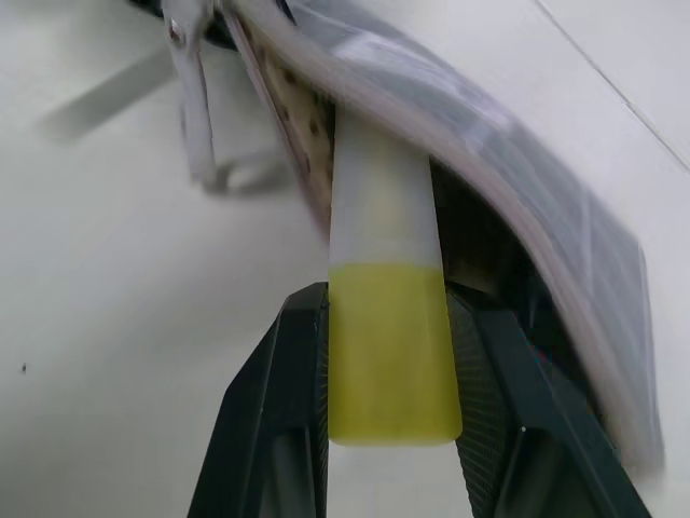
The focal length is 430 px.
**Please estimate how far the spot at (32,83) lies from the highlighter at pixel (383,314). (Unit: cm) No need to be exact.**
approx. 16 cm

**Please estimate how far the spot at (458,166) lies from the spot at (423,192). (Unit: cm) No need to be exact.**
approx. 1 cm

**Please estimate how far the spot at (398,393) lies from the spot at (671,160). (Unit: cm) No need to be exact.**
approx. 23 cm

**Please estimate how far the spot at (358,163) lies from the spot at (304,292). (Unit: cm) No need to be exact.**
approx. 4 cm

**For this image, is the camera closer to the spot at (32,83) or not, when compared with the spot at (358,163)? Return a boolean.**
false

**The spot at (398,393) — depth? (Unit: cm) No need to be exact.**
approx. 8 cm

